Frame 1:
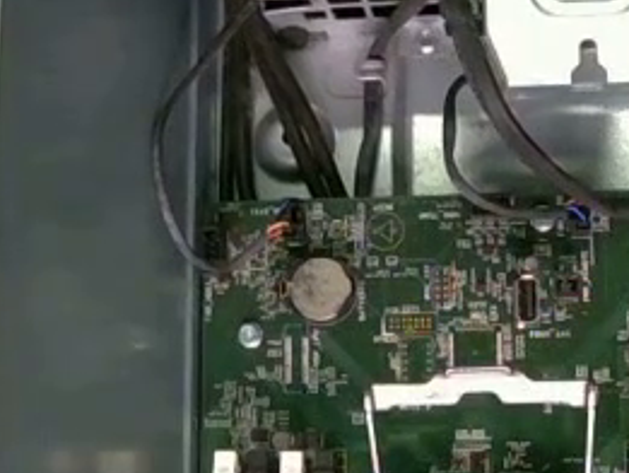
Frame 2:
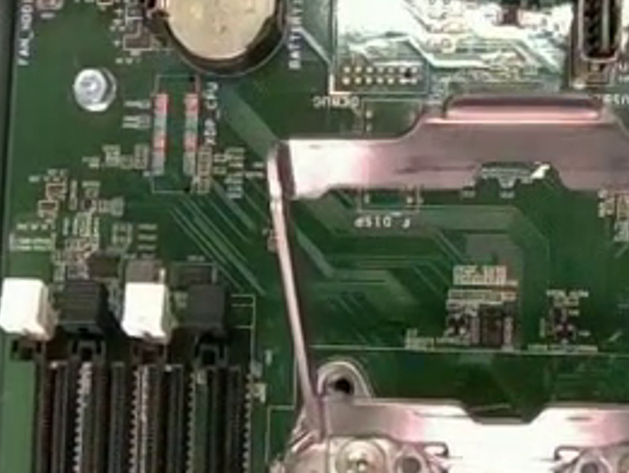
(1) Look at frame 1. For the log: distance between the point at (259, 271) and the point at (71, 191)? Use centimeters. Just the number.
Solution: 10.2
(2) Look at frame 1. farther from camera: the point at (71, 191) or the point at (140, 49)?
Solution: point at (140, 49)
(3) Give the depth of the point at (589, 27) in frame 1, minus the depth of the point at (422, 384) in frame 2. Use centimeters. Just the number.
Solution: 6.1
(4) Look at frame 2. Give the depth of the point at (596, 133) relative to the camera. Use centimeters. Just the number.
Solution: 16.2
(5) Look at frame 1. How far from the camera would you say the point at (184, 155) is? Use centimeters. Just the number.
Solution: 30.7
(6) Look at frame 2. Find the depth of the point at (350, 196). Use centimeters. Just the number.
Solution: 17.1
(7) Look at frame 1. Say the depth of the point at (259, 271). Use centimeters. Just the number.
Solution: 31.4
